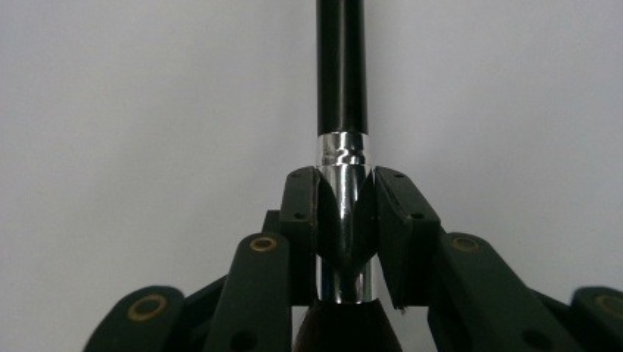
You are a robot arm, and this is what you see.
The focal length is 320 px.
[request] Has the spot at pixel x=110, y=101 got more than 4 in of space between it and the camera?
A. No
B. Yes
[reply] B
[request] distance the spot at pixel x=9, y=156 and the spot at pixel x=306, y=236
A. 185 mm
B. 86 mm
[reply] A
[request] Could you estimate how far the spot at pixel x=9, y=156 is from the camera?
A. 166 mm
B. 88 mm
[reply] A
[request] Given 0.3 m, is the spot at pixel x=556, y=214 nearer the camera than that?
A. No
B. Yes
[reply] B
